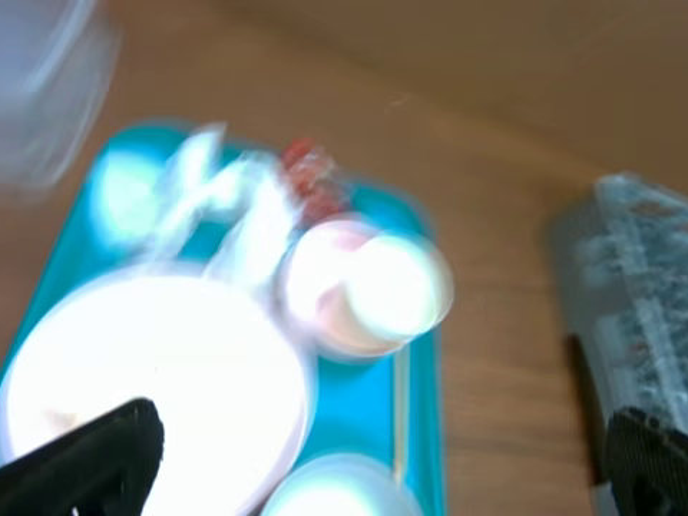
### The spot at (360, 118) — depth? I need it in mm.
Somewhere near 554 mm.

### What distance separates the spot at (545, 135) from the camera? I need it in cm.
The depth is 67.0 cm.

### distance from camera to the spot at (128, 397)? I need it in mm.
The spot at (128, 397) sits about 324 mm away.

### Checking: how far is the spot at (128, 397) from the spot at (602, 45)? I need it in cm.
Best guess: 62.3 cm.

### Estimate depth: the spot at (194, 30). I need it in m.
Close to 0.524 m.

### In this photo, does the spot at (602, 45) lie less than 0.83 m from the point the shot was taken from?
Yes.

